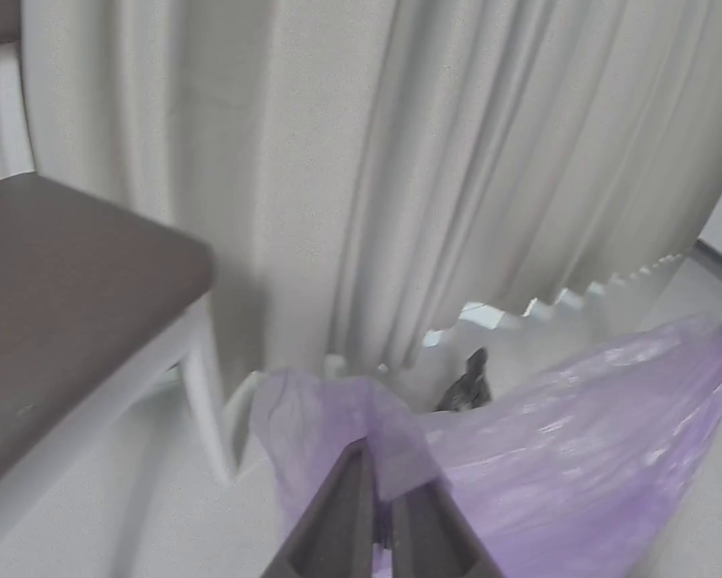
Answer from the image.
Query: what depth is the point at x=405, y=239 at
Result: Roughly 52.6 cm.
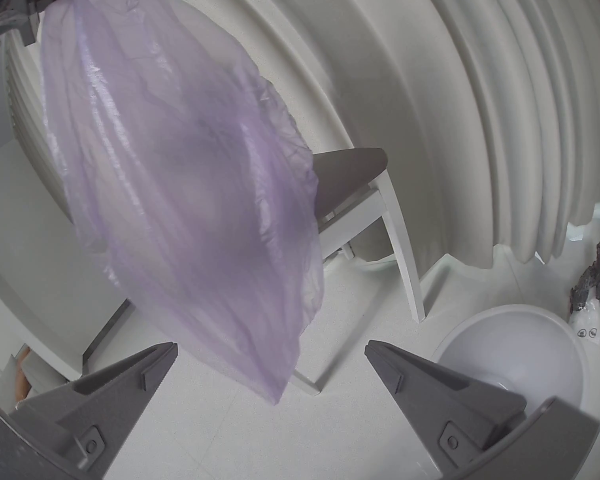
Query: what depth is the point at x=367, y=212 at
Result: Roughly 30.6 cm.
